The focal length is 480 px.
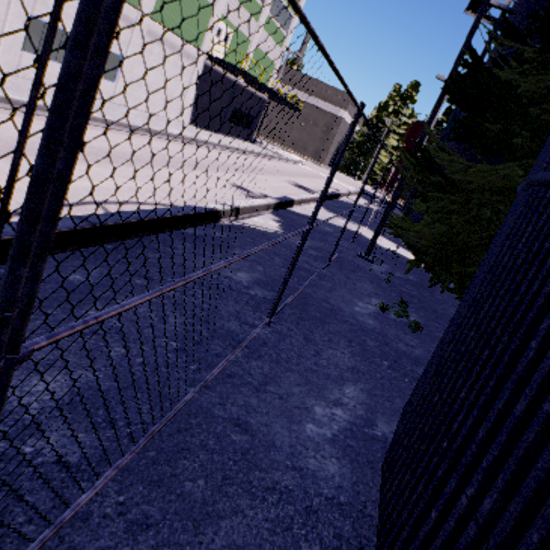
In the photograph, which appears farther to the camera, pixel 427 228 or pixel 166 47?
pixel 166 47

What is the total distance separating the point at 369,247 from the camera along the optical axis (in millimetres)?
14278

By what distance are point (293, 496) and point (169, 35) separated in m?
31.8

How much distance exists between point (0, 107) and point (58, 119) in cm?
1518

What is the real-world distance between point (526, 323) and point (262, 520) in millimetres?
2225

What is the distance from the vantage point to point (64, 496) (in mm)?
3032

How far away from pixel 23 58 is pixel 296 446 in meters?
23.0

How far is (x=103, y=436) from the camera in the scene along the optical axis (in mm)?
3619

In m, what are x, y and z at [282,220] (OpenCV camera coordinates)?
(0.34, -1.85, 16.43)

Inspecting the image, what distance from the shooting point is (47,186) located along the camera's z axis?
138 cm

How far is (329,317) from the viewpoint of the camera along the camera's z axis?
8032mm

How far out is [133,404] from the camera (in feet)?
13.4

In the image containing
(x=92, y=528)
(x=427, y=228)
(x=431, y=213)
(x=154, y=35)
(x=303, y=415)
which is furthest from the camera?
(x=154, y=35)

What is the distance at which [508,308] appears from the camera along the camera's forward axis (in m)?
3.03

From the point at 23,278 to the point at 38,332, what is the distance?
360cm

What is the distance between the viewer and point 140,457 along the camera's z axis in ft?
11.7

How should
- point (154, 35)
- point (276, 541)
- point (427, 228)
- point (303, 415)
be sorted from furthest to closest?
point (154, 35) → point (427, 228) → point (303, 415) → point (276, 541)

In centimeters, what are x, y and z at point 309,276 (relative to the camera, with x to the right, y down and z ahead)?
(77, 3, 996)

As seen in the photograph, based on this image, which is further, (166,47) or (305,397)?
(166,47)

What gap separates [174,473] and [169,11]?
31158 millimetres

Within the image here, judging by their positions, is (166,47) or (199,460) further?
(166,47)

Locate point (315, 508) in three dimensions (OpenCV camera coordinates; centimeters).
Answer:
(33, 179, 370)

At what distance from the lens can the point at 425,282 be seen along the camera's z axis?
1478cm
